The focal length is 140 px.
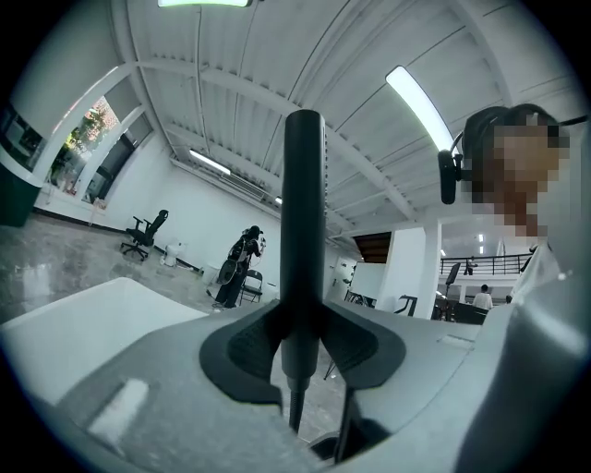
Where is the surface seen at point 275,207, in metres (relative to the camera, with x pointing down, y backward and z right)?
(-0.816, -4.415, -0.681)

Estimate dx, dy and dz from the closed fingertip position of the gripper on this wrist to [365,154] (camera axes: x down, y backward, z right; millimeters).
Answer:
(-1146, -1576, 950)

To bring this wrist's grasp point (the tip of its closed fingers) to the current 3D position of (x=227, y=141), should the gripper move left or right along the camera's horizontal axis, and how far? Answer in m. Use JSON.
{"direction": "left", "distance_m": 1.448}

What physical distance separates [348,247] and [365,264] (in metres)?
1.21

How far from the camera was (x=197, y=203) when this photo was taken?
3.54 meters

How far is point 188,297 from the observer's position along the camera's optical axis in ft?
6.26

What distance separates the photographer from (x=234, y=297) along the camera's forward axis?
7.560ft

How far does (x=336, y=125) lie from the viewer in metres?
1.46

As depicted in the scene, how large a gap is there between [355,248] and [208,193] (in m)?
5.11

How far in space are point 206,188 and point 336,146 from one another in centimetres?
387.6

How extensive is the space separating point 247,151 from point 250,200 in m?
1.56

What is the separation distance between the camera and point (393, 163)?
1.58 m

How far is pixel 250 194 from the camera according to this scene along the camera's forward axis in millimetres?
3769

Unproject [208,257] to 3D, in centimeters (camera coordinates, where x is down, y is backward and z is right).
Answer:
(70.0, -352.0, -250.2)

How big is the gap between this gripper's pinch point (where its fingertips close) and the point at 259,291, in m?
3.39

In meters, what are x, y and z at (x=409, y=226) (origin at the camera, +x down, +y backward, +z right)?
(-0.114, -2.290, 2.209)

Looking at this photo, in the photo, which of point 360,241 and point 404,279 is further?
point 360,241

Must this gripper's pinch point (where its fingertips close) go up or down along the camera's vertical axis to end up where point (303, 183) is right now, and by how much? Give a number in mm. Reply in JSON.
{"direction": "up", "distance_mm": 78}

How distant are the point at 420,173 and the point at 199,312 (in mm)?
2920

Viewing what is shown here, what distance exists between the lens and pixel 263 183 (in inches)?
139.08

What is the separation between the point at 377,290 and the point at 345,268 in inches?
91.13

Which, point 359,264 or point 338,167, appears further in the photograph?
point 359,264

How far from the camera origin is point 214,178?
350.4cm

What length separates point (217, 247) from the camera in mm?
3662

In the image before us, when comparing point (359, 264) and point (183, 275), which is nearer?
point (183, 275)

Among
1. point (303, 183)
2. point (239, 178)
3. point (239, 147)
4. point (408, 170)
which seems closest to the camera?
point (303, 183)

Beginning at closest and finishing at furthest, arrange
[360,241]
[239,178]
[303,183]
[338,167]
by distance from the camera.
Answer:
[303,183]
[338,167]
[239,178]
[360,241]
